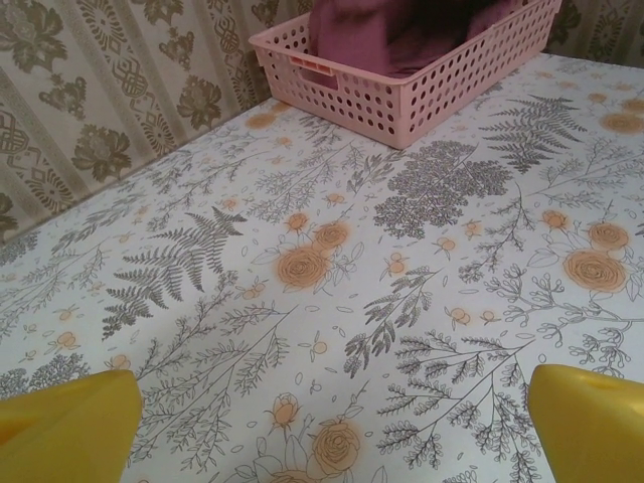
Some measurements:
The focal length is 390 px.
1. Work out how far the surface at (x=456, y=395) is from the camera's viewpoint. Give it in millimetres. Number only.
235
2. What's the distance from my viewpoint to the maroon t-shirt seen at (x=367, y=30) (millimetres)? Number only.
440
3. What depth does the camera see the surface at (x=439, y=82) at (millimetres)? Number only.
397
